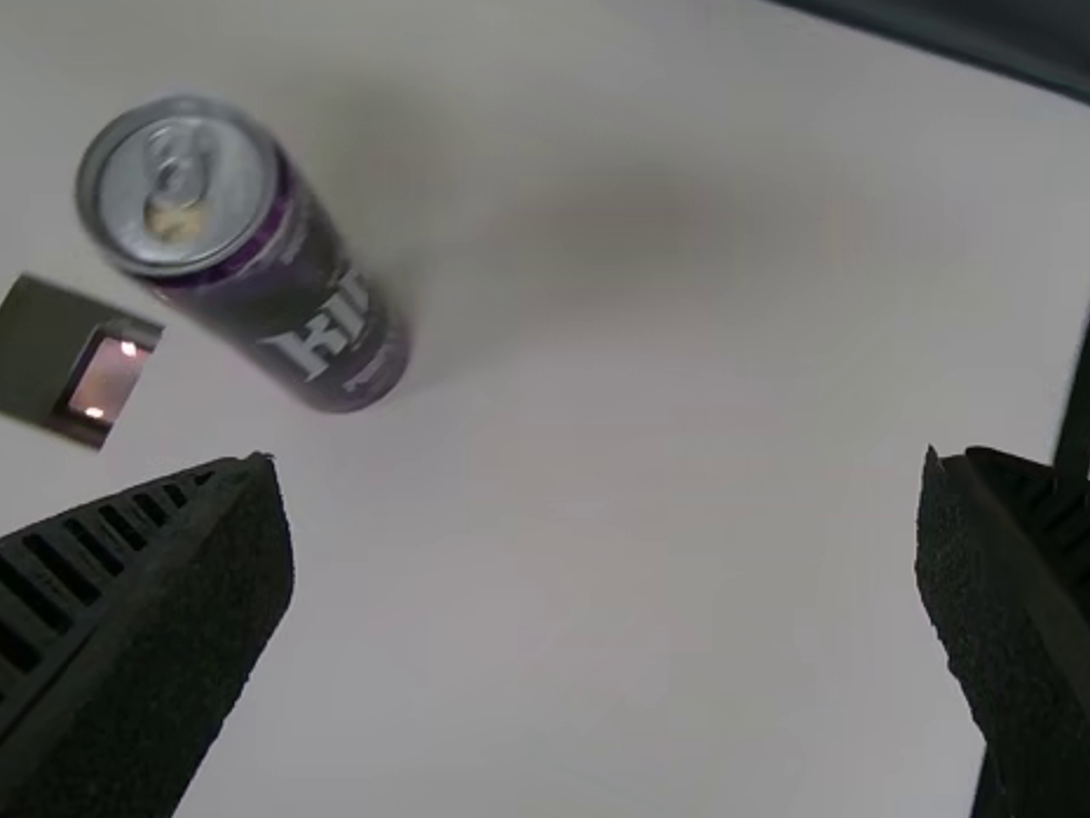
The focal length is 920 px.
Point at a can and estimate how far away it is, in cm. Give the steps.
Position in the image: (191, 198)
Edges: (201, 322), (303, 179)
Apparent size = sqrt((303 - 201)**2 + (322 - 179)**2) = 176 px
Physical size ~ 5.2 cm
Depth = focal length * physical size / apparent size = 920 * 5.2 / 176 = 27.2 cm
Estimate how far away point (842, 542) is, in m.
0.39
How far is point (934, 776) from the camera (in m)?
0.36
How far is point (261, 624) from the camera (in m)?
0.10
